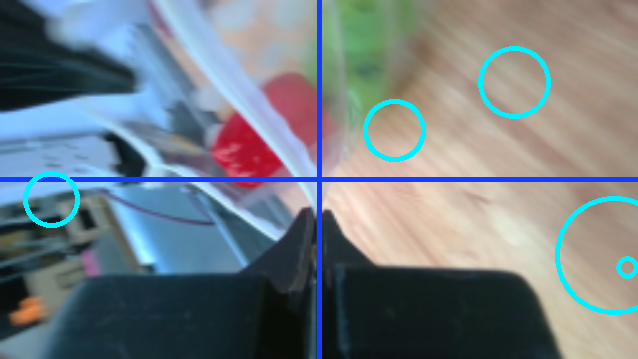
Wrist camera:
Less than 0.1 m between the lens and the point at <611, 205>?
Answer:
no
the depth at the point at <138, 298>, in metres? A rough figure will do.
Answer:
0.03 m
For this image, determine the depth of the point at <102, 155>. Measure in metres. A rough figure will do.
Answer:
0.42 m
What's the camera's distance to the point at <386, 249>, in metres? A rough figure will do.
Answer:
0.36 m
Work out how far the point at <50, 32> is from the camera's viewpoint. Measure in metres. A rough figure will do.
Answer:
0.16 m
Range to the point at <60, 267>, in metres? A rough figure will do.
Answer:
2.89 m
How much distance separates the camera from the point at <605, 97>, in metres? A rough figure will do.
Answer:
0.21 m
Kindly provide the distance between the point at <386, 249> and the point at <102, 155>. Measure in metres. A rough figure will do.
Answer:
0.38 m
